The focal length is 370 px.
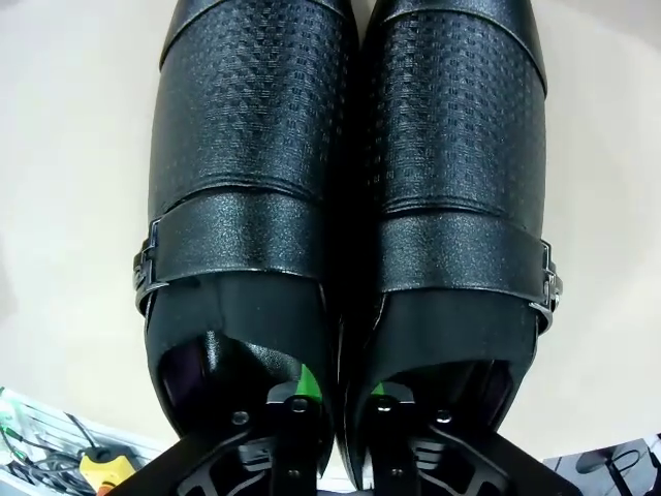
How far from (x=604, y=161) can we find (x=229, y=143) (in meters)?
0.19

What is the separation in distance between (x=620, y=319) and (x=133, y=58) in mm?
329

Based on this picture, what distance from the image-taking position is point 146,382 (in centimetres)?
22.2

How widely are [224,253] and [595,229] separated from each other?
196 millimetres

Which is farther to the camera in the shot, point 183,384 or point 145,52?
point 145,52

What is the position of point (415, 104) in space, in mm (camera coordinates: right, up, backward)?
(26, 47, -108)

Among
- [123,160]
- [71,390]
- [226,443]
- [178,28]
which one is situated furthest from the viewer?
[71,390]

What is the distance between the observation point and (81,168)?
0.17 m

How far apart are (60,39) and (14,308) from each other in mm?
192

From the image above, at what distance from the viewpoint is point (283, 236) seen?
0.10m

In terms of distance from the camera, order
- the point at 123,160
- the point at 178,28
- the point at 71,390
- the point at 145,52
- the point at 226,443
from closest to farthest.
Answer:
the point at 226,443 < the point at 178,28 < the point at 145,52 < the point at 123,160 < the point at 71,390

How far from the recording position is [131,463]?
439mm

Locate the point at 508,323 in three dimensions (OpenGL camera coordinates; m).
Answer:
(0.049, -0.019, -0.094)

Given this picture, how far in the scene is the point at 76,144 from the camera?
0.17 m

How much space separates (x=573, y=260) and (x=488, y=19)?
14.4 cm

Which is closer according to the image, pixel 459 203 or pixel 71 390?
pixel 459 203

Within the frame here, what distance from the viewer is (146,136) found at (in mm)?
164

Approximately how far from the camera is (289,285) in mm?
95

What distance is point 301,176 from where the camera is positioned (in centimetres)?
10.0

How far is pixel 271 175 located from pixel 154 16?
126mm

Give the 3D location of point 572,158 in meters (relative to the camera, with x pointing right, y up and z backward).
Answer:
(0.125, 0.050, -0.162)

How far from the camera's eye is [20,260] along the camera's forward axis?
19.2cm
